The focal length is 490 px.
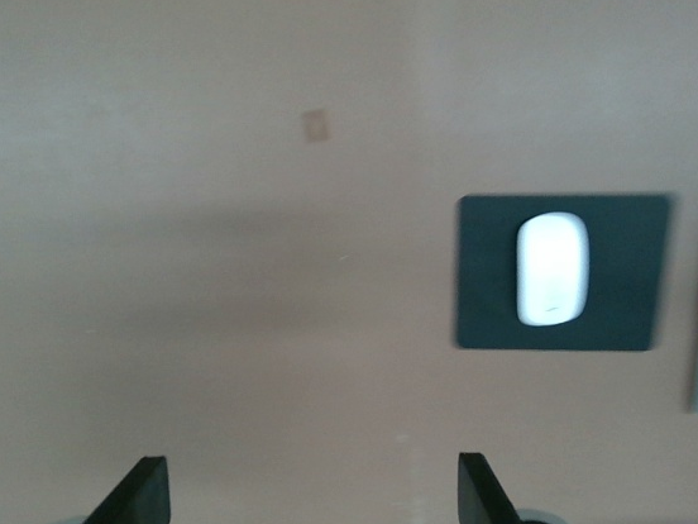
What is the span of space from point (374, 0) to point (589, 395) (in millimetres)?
452

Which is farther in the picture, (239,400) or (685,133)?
(239,400)

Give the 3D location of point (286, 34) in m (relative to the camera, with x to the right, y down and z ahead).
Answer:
(-0.059, -0.212, 0.462)

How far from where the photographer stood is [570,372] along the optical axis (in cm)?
51.7

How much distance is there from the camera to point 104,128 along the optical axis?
498 mm

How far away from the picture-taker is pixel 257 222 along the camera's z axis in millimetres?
508

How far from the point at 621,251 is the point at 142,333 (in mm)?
516

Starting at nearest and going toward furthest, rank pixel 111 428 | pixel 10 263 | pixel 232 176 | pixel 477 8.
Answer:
pixel 477 8, pixel 232 176, pixel 10 263, pixel 111 428

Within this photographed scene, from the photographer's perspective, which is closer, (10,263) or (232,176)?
(232,176)

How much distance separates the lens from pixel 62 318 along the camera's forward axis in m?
0.555

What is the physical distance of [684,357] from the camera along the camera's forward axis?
0.501m

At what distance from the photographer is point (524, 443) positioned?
541 millimetres

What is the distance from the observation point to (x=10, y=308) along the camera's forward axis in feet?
1.832

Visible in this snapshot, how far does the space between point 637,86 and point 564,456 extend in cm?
38.8

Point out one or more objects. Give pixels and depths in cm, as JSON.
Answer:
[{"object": "mouse", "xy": [551, 267], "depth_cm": 48.6}]

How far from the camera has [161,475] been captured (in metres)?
0.143

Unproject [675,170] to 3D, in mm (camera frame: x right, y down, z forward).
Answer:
(306, -86, 459)

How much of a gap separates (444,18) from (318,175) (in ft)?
0.599
